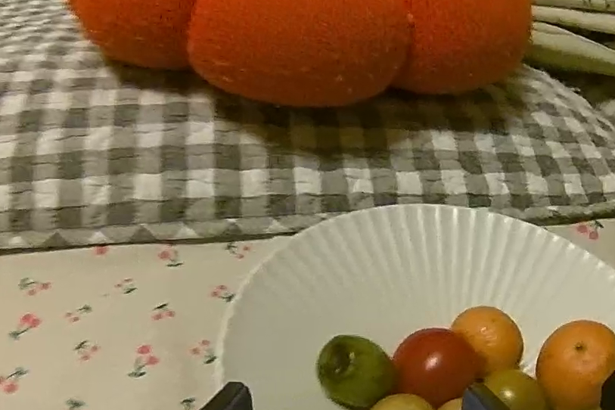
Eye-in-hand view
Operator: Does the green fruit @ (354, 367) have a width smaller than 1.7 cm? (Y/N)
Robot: N
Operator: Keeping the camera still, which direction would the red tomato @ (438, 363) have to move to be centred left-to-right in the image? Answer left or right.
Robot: Left
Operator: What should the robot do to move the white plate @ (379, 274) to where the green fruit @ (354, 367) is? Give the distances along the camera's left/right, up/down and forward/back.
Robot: Left 1.2 cm, down 3.4 cm, back 6.4 cm
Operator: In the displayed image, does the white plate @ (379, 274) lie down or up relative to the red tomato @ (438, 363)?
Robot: Up
